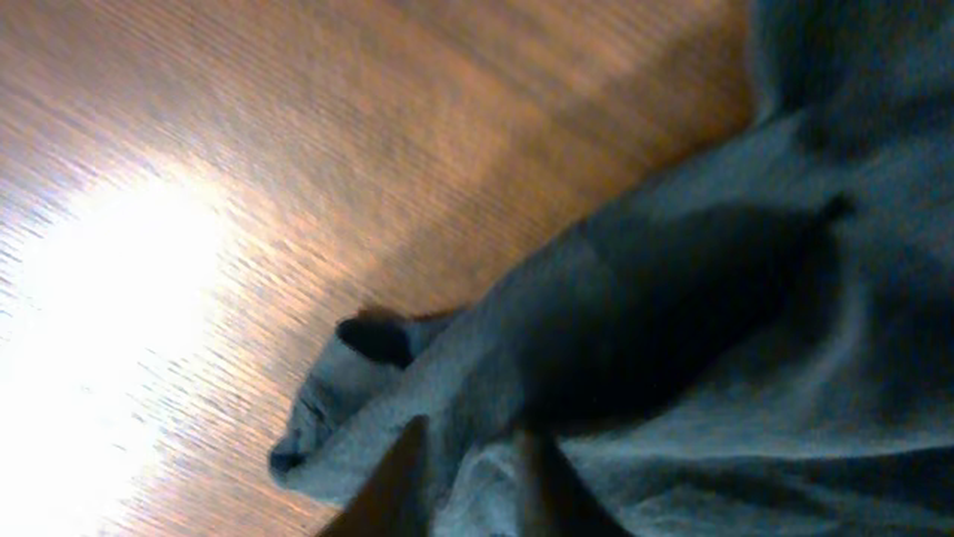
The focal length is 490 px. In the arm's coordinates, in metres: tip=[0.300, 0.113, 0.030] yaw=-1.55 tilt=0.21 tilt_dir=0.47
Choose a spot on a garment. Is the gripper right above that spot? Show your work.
Garment: at (671, 300)
Going straight down, the gripper lands at: (482, 387)
Gap right in the picture ~ 0.042 m
Gap up in the picture ~ 0.022 m
Picture right, in the arm's axes = (cos(yaw), sin(yaw)) = (cos(-1.55), sin(-1.55)) = (0.021, -1.000)
Picture up, in the arm's axes = (-sin(yaw), cos(yaw)) = (1.000, 0.021)
Move = gap right * picture right + gap up * picture up = 0.042 * (0.021, -1.000) + 0.022 * (1.000, 0.021) = (0.023, -0.042) m
Target = tip + move = (0.300, 0.113) + (0.023, -0.042) = (0.323, 0.071) m
Distance to move = sqrt(0.023**2 + (-0.042)**2) = 0.048 m
Lined up (within 0.02 m)? 0.048 >= 0.02, so no
